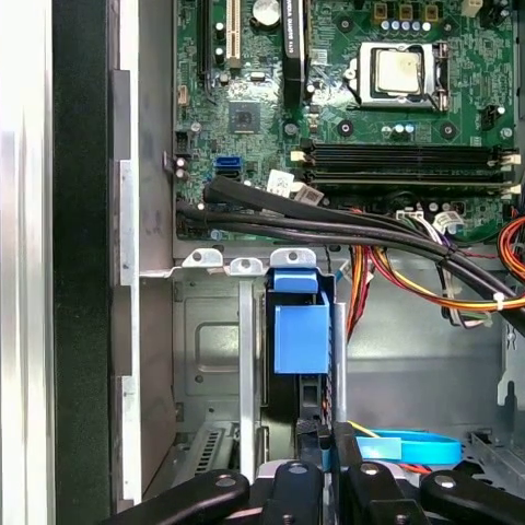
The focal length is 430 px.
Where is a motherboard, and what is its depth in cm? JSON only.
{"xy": [378, 103], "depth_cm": 30.6}
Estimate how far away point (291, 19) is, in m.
0.241
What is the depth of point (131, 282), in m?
0.154
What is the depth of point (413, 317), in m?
0.330
